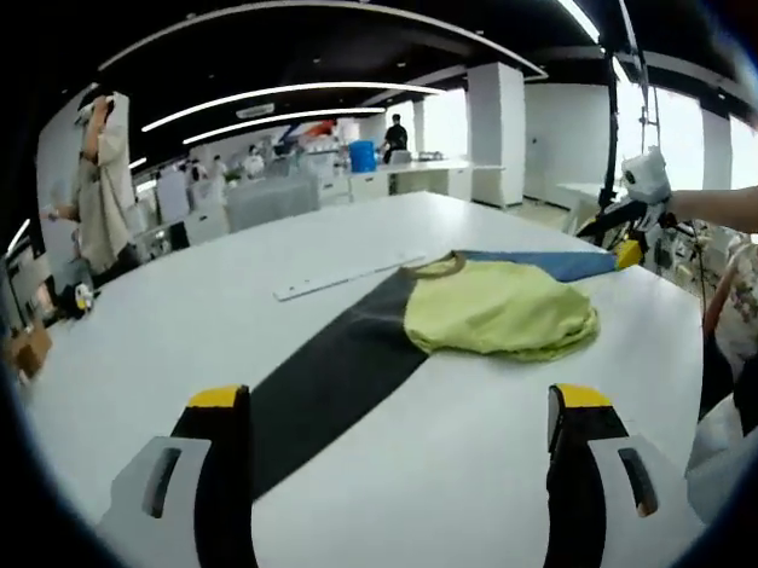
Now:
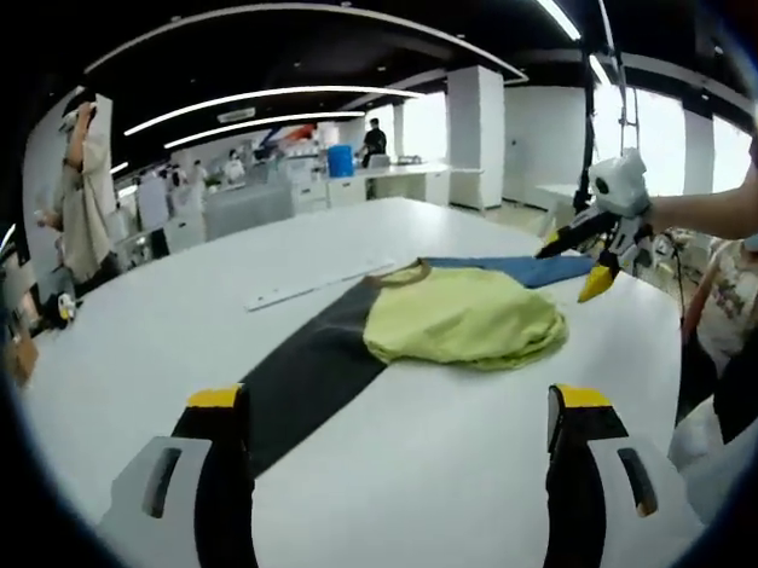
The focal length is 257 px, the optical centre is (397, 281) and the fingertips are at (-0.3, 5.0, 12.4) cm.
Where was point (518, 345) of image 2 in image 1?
[556, 336]
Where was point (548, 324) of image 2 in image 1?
[583, 317]
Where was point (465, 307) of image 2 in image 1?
[506, 299]
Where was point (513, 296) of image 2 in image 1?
[549, 289]
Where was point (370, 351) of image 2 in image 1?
[412, 341]
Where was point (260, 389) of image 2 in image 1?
[296, 379]
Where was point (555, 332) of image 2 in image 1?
[590, 326]
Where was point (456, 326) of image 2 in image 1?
[496, 318]
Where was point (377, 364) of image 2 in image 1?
[419, 354]
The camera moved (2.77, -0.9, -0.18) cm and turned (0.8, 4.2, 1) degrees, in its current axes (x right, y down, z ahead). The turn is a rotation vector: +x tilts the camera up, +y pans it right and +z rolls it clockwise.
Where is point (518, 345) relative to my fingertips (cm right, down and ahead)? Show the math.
In image 1: (556, 336)
Lens distortion: too large to triangulate
Depth ≈ 27.0 cm
Right of the camera ≈ 14.1 cm
Down from the camera ≈ 7.5 cm
Offset = (right, down, depth) - fingertips = (14.1, 7.5, 27.0) - (-0.3, 5.0, 12.4) = (14.4, 2.5, 14.6) cm
Between the fingers? no
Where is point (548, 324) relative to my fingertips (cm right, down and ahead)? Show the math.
In image 1: (583, 317)
Lens distortion: too large to triangulate
Depth ≈ 28.1 cm
Right of the camera ≈ 19.1 cm
Down from the camera ≈ 5.5 cm
Offset = (right, down, depth) - fingertips = (19.1, 5.5, 28.1) - (-0.3, 5.0, 12.4) = (19.4, 0.5, 15.7) cm
Between the fingers? no
